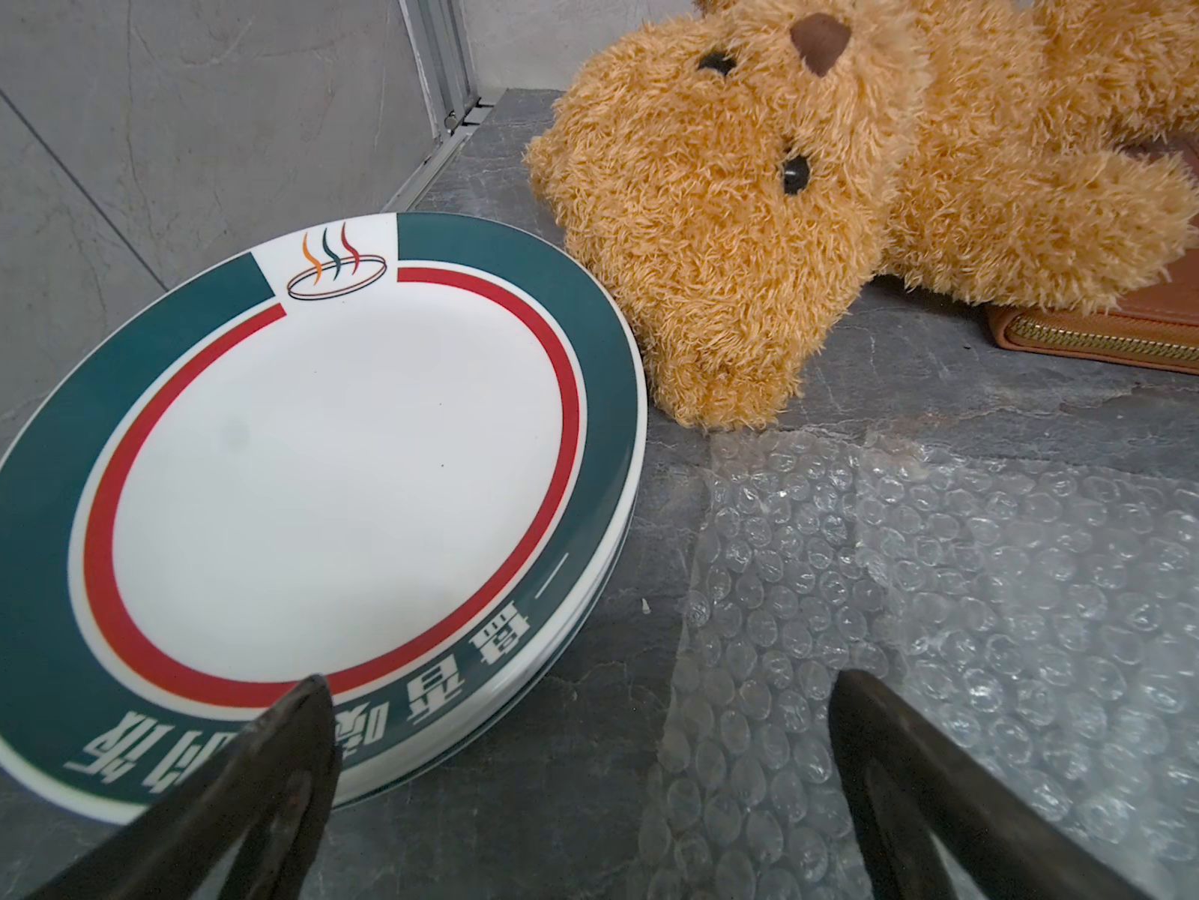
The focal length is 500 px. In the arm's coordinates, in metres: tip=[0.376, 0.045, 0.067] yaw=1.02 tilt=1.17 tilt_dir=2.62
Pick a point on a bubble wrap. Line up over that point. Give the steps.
Bubble wrap: at (998, 625)
Where the gripper would land: (596, 769)
Offset right in the picture: about 0.117 m
Offset up in the picture: about 0.032 m
Picture right, in the arm's axes = (cos(yaw), sin(yaw)) = (cos(1.02), sin(1.02)) = (0.523, 0.852)
Picture up, in the arm's axes = (-sin(yaw), cos(yaw)) = (-0.852, 0.523)
Move = offset right * picture right + offset up * picture up = 0.117 * (0.523, 0.852) + 0.032 * (-0.852, 0.523) = (0.034, 0.116) m
Goal = tip + move = (0.376, 0.045) + (0.034, 0.116) = (0.410, 0.161) m
Length of the move = sqrt(0.034^2 + 0.116^2) = 0.121 m
Lined up already (within 0.02 m)? 0.121 >= 0.02, so no
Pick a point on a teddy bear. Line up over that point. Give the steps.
Teddy bear: at (803, 196)
Where the gripper would land: (596, 769)
Offset right in the picture: about 0.069 m
Offset up in the picture: about 0.130 m
Picture right, in the arm's axes = (cos(yaw), sin(yaw)) = (cos(1.02), sin(1.02)) = (0.523, 0.852)
Picture up, in the arm's axes = (-sin(yaw), cos(yaw)) = (-0.852, 0.523)
Move = offset right * picture right + offset up * picture up = 0.069 * (0.523, 0.852) + 0.130 * (-0.852, 0.523) = (-0.075, 0.127) m
Goal = tip + move = (0.376, 0.045) + (-0.075, 0.127) = (0.301, 0.172) m
Length of the move = sqrt((-0.075)^2 + 0.127^2) = 0.147 m
Lined up already (within 0.02 m)? 0.147 >= 0.02, so no
